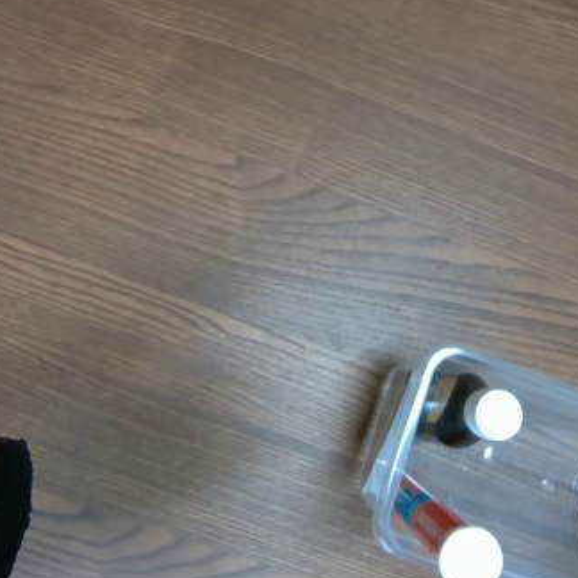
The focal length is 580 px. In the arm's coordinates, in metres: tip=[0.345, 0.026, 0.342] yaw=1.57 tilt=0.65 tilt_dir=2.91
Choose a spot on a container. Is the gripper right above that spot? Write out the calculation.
Container: at (507, 482)
Spot straight below the gripper: (225, 389)
Error right in the image: about 0.224 m
Error up in the image: about -0.073 m
Image right, in the arm's axes = (cos(yaw), sin(yaw)) = (cos(1.57), sin(1.57)) = (0.001, 1.000)
Image up, in the arm's axes = (-sin(yaw), cos(yaw)) = (-1.000, 0.001)
Move = error right * image right + error up * image up = 0.224 * (0.001, 1.000) + (-0.073) * (-1.000, 0.001) = (0.073, 0.224) m
Goal = tip + move = (0.345, 0.026) + (0.073, 0.224) = (0.418, 0.250) m
Length of the move = sqrt(0.073^2 + 0.224^2) = 0.236 m
Lined up (within 0.02 m)? 0.236 >= 0.02, so no
